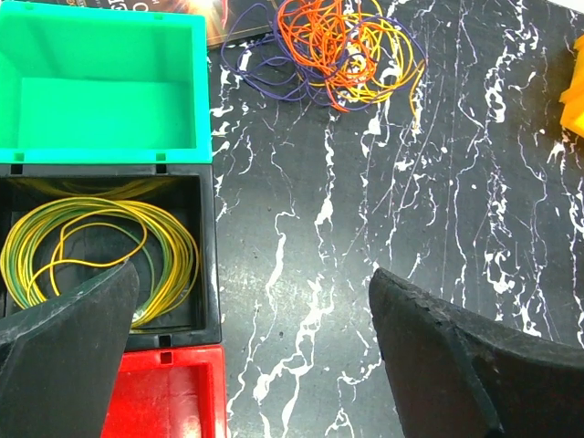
Estimate how far from the lens the black bin at (87, 174) is. Answer: 0.244m
If I drew a straight line from the red bin at (170, 393) to the black bin at (87, 174), how long would it be? Answer: 0.176m
How far off is point (269, 36) from the green bin at (87, 91)? Answer: 0.188m
For the log: distance between the yellow-green coil at (96, 241) and point (266, 272)? Answer: 0.144m
Is the yellow-green coil at (96, 241) more than 0.2m from where the picture was taken? Answer: yes
the red bin at (170, 393) further than 0.1m from cam Answer: yes
